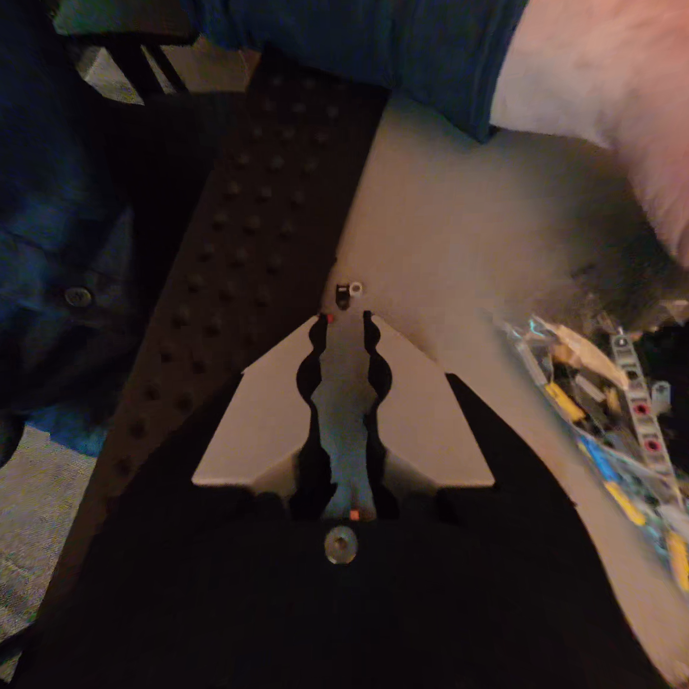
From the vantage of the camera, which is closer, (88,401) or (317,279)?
(317,279)

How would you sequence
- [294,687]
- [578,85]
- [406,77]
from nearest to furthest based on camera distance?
1. [294,687]
2. [578,85]
3. [406,77]

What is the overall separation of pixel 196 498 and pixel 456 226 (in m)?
0.192

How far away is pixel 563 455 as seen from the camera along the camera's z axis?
0.150 meters

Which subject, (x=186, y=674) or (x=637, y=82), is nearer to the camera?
(x=186, y=674)

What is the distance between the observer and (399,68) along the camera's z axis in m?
0.157

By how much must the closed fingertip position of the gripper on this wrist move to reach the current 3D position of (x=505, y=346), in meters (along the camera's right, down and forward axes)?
(0.091, 0.016, 0.012)

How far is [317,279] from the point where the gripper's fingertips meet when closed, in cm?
3.6

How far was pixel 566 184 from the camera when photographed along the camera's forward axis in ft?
0.584

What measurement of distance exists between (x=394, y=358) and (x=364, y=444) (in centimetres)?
8.3

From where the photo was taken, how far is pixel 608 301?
158 mm

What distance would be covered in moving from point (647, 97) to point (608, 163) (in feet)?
0.333

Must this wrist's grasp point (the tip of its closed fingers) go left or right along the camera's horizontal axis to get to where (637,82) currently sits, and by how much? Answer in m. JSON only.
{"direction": "right", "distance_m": 0.100}

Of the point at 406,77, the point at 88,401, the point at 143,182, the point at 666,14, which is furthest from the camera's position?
the point at 88,401

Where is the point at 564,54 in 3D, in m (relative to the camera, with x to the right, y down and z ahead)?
(0.084, -0.110, 0.110)

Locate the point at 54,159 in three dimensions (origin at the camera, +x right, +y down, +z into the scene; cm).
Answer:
(-17.7, -11.3, 17.7)

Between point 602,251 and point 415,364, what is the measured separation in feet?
0.505

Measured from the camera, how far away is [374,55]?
15.8 cm

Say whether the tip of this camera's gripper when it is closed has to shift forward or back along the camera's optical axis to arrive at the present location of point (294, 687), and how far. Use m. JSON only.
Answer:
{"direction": "back", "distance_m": 0.116}

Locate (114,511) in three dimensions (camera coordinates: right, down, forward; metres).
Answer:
(-0.046, 0.033, 0.058)

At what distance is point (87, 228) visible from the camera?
7.68 inches

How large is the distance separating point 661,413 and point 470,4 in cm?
19.9

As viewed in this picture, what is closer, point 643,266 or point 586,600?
point 586,600

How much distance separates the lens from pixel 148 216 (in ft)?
0.804

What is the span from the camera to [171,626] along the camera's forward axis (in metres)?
0.041

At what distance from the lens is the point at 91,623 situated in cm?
4.3

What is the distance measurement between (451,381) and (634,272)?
0.155 meters
